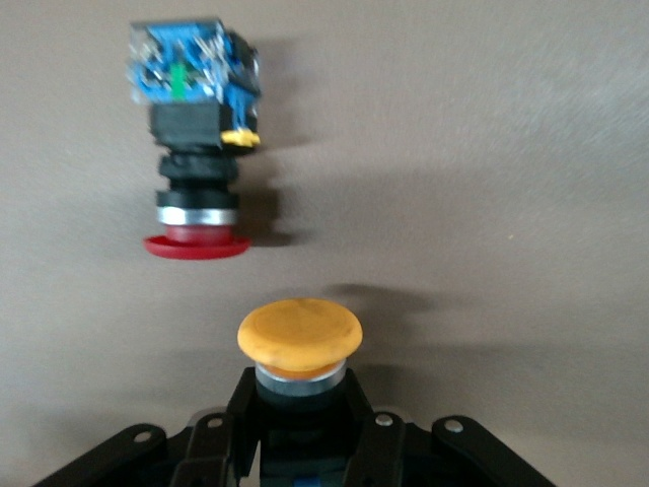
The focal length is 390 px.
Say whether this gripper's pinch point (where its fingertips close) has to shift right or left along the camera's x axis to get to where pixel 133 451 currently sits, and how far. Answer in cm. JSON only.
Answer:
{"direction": "left", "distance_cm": 4.0}

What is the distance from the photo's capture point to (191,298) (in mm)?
176

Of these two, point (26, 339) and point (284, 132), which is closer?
point (284, 132)

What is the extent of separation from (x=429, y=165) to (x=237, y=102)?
0.070m

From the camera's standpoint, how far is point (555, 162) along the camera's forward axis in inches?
5.04

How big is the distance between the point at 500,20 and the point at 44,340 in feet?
0.827

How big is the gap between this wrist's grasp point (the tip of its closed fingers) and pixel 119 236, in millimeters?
107

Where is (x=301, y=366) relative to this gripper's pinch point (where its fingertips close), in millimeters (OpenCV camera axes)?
(3, -23, -47)

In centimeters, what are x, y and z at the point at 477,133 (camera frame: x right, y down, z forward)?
(5.1, -3.8, 13.2)

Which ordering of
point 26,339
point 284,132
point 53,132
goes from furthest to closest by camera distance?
point 26,339 → point 53,132 → point 284,132

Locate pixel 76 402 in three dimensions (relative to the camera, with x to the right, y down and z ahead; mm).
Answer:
(-134, 84, 208)

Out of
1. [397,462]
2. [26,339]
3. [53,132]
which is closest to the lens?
[397,462]

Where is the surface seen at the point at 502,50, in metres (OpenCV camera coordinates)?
(0.057, -0.063, 0.126)

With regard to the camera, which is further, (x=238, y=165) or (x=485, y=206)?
(x=238, y=165)

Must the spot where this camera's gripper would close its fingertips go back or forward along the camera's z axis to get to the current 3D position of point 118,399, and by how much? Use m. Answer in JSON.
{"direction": "forward", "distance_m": 0.036}

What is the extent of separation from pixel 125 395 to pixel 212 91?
160 millimetres

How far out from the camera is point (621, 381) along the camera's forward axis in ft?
0.443

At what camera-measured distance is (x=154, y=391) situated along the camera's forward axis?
19.3 centimetres

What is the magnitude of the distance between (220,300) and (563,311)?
13.4cm

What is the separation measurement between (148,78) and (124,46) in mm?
50

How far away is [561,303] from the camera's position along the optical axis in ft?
0.446

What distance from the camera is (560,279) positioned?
135 mm

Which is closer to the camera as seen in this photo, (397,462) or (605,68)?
(397,462)

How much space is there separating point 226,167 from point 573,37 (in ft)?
0.387

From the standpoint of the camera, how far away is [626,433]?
0.138 m

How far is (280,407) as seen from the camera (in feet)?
0.414

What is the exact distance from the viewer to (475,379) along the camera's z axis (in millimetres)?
149
